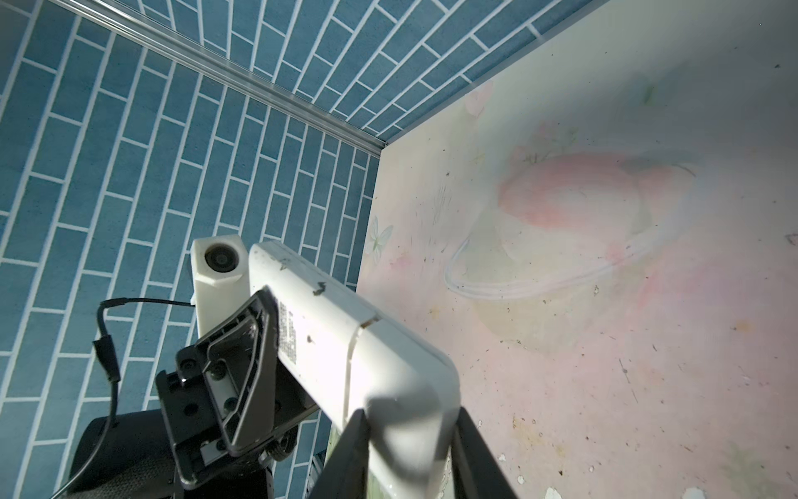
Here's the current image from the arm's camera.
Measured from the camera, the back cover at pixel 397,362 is 8 centimeters away.
